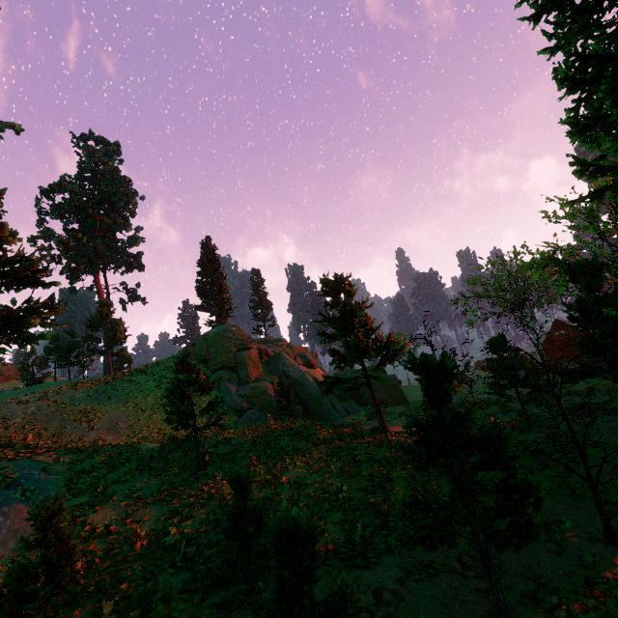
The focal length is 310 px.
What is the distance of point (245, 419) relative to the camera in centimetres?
2683

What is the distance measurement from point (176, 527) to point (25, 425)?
20.8 meters

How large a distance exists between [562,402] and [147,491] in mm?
29390

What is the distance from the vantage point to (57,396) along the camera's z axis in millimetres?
27953

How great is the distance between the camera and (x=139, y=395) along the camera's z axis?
28000 mm

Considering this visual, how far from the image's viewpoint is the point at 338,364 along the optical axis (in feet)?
72.8

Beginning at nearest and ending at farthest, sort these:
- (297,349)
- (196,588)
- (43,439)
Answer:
(196,588), (43,439), (297,349)

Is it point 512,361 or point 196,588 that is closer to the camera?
point 196,588

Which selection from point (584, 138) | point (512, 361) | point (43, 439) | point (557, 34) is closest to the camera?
point (557, 34)

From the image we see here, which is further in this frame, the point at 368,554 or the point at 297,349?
the point at 297,349

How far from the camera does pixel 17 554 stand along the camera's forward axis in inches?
405

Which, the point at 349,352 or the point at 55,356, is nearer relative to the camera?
the point at 349,352

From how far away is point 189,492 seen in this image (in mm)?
13469

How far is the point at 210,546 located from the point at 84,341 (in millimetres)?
30014

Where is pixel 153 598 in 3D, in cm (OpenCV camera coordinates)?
(-451, 837, 895)

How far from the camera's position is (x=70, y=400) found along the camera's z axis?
89.2 ft

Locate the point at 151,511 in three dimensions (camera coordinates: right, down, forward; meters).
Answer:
(-6.48, 8.31, 12.69)

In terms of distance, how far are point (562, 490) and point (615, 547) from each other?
3470 millimetres

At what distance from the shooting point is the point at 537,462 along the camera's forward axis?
14383mm

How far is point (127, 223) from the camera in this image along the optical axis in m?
50.8

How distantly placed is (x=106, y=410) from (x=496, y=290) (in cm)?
4729

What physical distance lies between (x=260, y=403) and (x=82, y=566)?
18.6 meters

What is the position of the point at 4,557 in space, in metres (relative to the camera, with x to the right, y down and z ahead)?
(-10.08, 8.23, 10.23)
